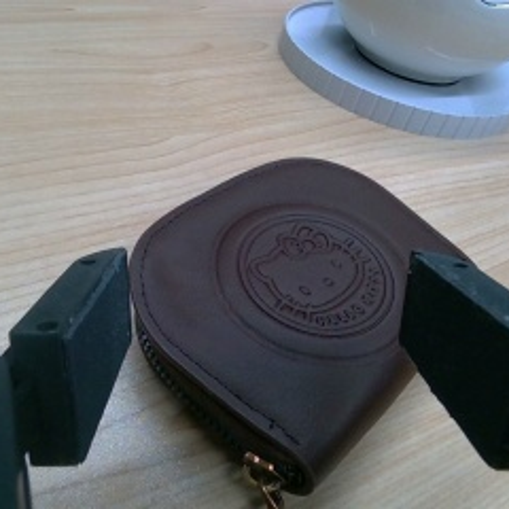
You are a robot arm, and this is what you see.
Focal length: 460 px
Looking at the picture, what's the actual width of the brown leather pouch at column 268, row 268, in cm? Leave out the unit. 8.6
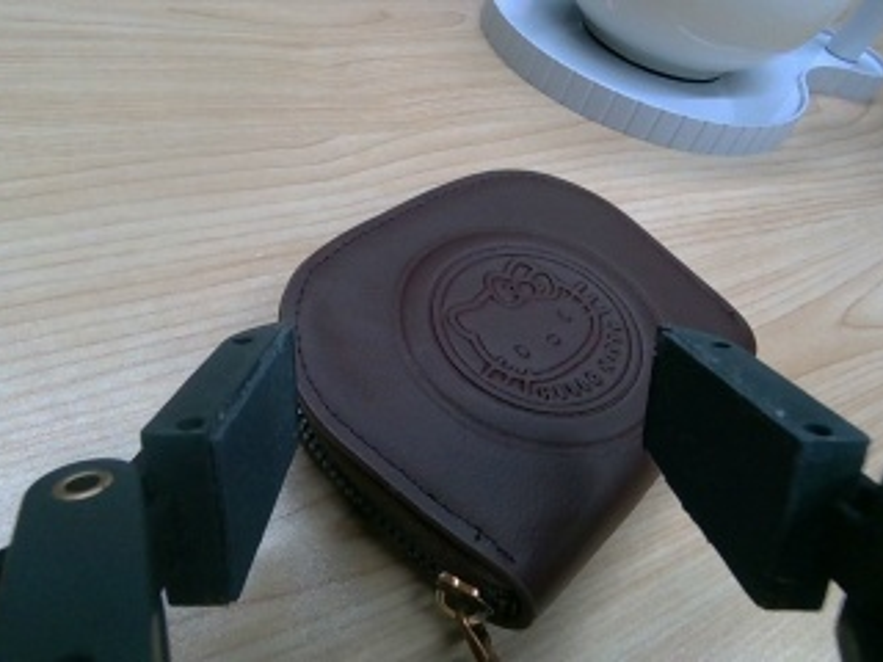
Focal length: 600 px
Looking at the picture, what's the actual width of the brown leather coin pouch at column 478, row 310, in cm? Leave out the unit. 8.5
